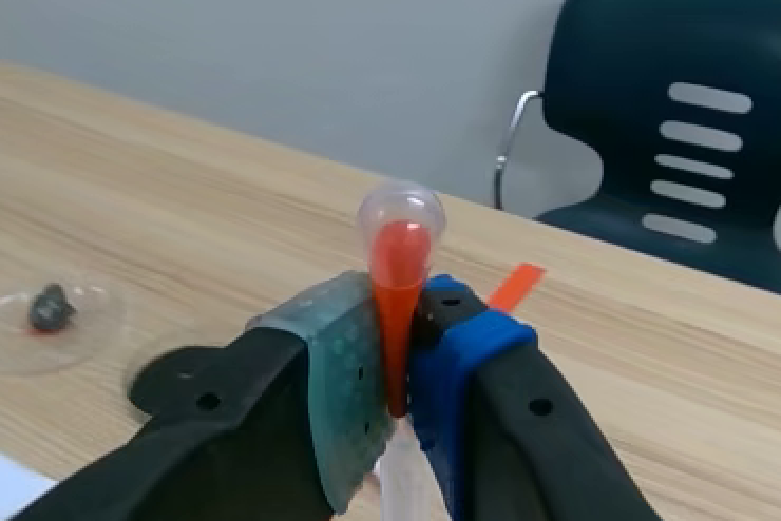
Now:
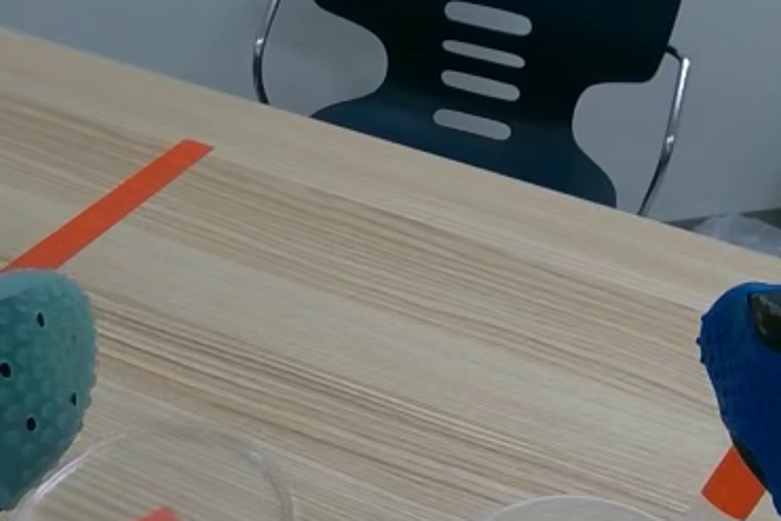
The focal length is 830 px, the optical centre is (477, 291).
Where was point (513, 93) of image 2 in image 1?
[719, 201]
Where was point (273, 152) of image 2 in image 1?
[590, 273]
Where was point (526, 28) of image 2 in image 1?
[737, 145]
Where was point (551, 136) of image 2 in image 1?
[753, 238]
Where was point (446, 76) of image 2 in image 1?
[655, 186]
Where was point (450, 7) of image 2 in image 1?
[665, 126]
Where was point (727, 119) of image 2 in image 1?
out of view
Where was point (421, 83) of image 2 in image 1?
[631, 191]
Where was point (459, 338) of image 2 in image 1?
[773, 430]
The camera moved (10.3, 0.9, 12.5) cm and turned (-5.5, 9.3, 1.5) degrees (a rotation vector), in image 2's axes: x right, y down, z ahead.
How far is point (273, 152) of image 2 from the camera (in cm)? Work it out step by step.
Match in image 1: (590, 273)
Lens distortion: small
With the camera's turn undone = (590, 273) rotated by (5.5, -9.3, -1.5) degrees = (453, 192)
Parallax in x = 453 − 273 = 180 px
Pixels from centre = 453 − 477 = -24 px
Depth = (focal length × move right − pixels from centre × move ahead) ÷ parallax = (830 × 10.3 − (-24) × 12.5) ÷ 180 = (8549 − (-300)) ÷ 180 = 8849 ÷ 180 = 49.2 cm
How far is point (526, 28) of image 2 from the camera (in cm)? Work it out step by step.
Match in image 1: (737, 145)
Lens distortion: small
With the camera's turn undone = (737, 145) rotated by (5.5, -9.3, -1.5) degrees = (594, 63)
Parallax in x = 594 − 526 = 68 px
Pixels from centre = 594 − 477 = 117 px
Depth = (focal length × move right − pixels from centre × move ahead) ÷ parallax = (830 × 10.3 − 117 × 12.5) ÷ 68 = (8549 − 1462.5) ÷ 68 = 7086.5 ÷ 68 = 104.2 cm
